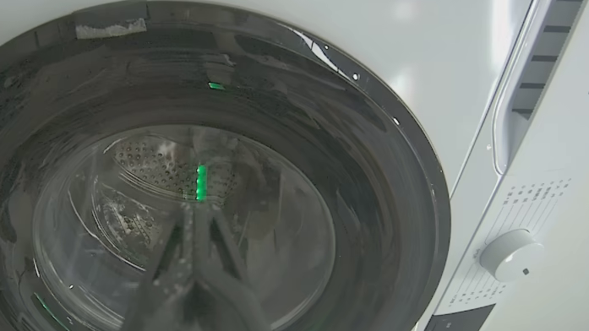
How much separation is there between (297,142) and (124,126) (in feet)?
0.448

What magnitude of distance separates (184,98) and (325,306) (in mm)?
273

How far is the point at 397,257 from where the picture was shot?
405mm

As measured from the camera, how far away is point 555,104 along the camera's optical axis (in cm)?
42.4

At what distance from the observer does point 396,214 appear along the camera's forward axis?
37.9 cm

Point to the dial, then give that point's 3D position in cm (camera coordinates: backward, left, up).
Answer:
(509, 253), at (-49.5, -22.9, -9.7)

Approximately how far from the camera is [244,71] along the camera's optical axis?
0.298 meters

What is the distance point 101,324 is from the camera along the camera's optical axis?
44.4 centimetres

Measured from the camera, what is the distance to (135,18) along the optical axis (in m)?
0.272

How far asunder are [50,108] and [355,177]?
0.247 meters

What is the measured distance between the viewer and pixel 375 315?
1.447ft

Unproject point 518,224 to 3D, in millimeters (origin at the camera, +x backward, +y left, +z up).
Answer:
(-499, -238, -65)

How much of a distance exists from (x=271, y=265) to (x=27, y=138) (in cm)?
28.3

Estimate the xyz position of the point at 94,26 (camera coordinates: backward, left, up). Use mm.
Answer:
(-268, 136, 97)

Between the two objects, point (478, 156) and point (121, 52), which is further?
point (478, 156)

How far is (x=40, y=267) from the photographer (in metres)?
0.373

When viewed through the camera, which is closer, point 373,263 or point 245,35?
point 245,35
